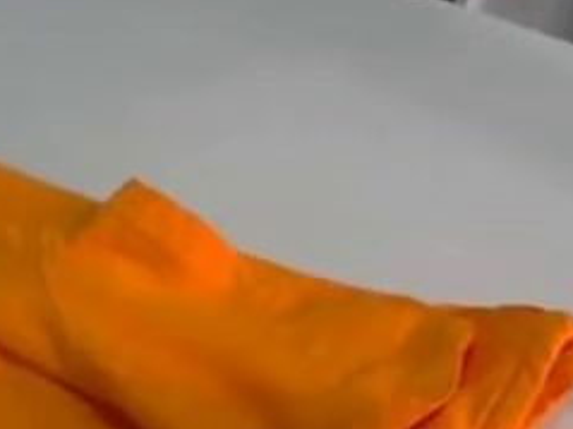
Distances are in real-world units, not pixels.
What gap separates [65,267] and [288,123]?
0.171 meters

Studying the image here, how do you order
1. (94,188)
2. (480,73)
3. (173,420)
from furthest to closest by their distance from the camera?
(480,73) → (94,188) → (173,420)

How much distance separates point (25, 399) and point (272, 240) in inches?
4.94

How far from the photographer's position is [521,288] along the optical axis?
35.0cm

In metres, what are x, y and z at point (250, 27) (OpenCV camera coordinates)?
(-0.021, -0.120, 0.532)

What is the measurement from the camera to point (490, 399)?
0.905ft

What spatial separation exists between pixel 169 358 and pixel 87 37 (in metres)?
0.264

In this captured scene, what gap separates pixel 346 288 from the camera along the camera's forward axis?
0.321 metres

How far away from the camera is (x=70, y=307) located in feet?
0.949

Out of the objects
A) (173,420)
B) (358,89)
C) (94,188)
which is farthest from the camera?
(358,89)

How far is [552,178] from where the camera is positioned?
1.426 feet

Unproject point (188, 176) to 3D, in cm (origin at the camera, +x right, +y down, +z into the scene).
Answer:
(-4.4, -1.7, 38.2)

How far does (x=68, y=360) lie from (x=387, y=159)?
210 mm

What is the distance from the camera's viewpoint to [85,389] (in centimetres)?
27.0

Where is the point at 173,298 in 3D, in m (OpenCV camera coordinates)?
(-0.041, 0.032, 0.302)

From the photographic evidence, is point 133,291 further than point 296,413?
Yes

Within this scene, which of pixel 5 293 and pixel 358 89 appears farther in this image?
pixel 358 89

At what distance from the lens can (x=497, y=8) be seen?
152.9 centimetres

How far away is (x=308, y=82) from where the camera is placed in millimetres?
481

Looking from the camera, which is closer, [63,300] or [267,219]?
[63,300]

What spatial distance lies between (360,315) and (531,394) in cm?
7.1

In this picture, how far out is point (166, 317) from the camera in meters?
0.293

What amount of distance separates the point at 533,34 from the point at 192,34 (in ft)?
0.891
